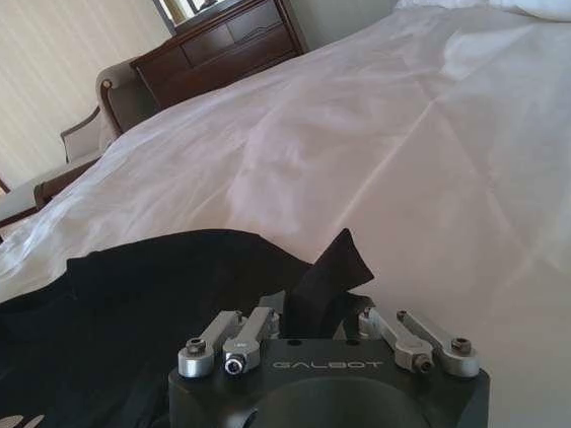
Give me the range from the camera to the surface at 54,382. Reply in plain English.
Roughly 0.323 meters from the viewpoint.
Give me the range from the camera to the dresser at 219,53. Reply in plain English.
Roughly 2.712 meters from the viewpoint.
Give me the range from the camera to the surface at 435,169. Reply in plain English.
Roughly 0.324 meters from the viewpoint.
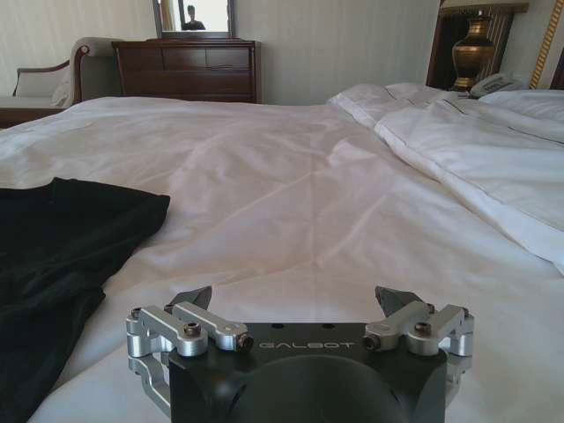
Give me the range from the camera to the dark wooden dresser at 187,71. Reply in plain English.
Roughly 2.813 meters from the viewpoint.
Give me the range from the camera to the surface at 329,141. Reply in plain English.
Roughly 0.817 meters from the viewpoint.
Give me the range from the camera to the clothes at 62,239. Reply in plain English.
Roughly 0.441 meters from the viewpoint.
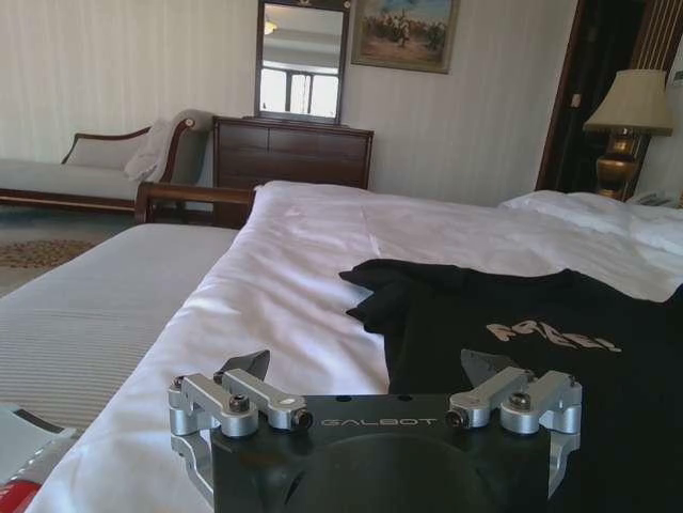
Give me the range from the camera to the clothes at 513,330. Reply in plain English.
Roughly 0.540 meters from the viewpoint.
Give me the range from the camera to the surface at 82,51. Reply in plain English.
Roughly 3.207 meters from the viewpoint.
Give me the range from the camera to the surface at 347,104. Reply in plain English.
Roughly 3.438 meters from the viewpoint.
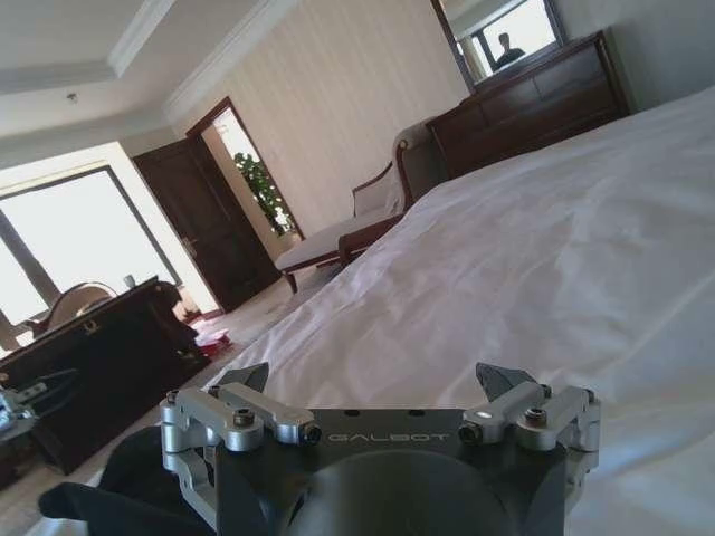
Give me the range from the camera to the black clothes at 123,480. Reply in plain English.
Roughly 0.543 meters from the viewpoint.
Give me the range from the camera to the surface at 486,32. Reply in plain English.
Roughly 3.024 meters from the viewpoint.
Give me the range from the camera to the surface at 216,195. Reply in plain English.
Roughly 5.231 meters from the viewpoint.
